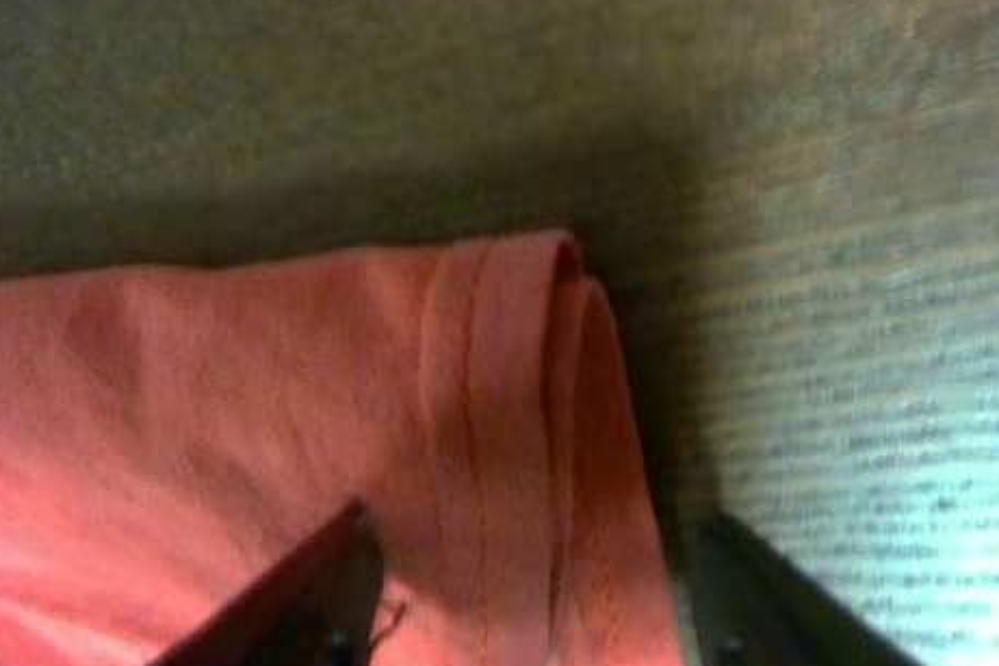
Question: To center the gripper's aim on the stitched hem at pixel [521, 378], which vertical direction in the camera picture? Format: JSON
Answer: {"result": "up"}

